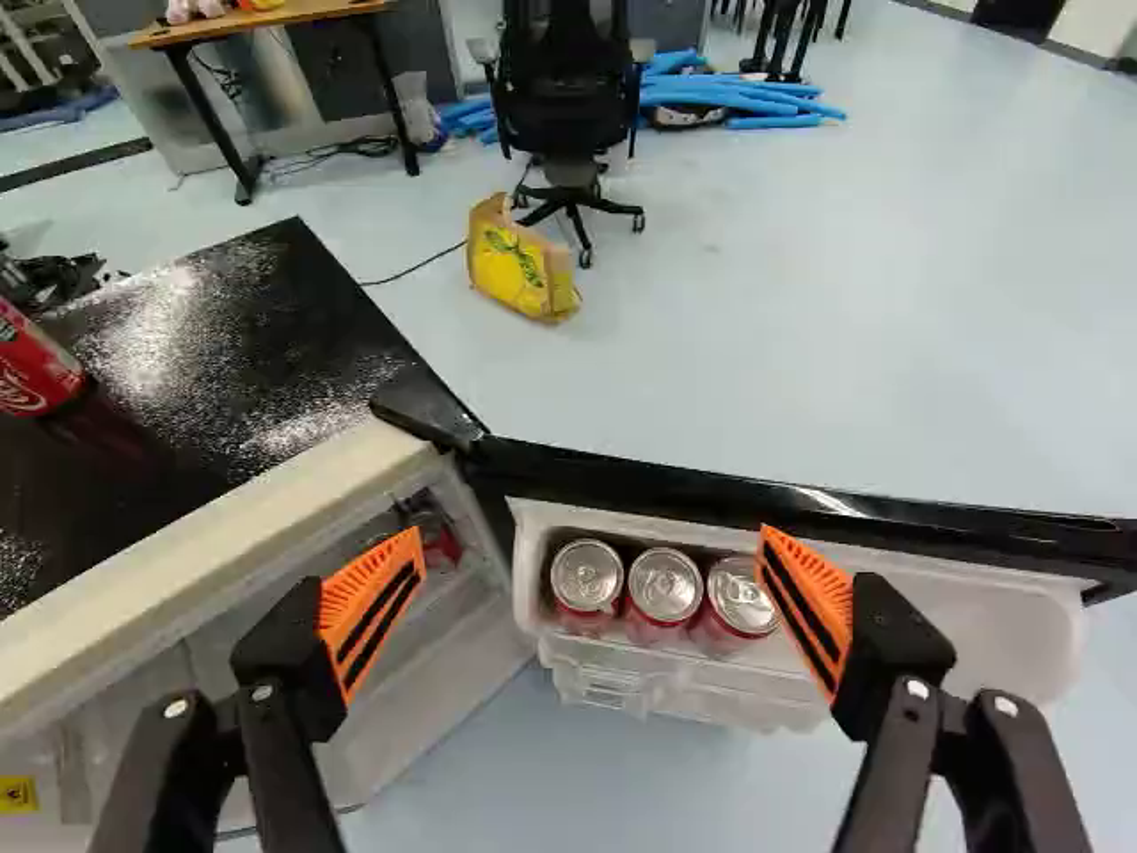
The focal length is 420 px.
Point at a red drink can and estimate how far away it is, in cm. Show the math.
Location: (736, 617)
Edge pixels: (710, 573), (744, 648)
Apparent span = √((744 − 710)² + (648 − 573)²) = 82 px
Physical span ≈ 5.6 cm
Depth = focal length × physical span / apparent span = 420 × 5.6 / 82 = 28.7 cm
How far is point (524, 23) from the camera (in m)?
1.314
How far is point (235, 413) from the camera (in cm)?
32.0
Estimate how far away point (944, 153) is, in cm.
243.6
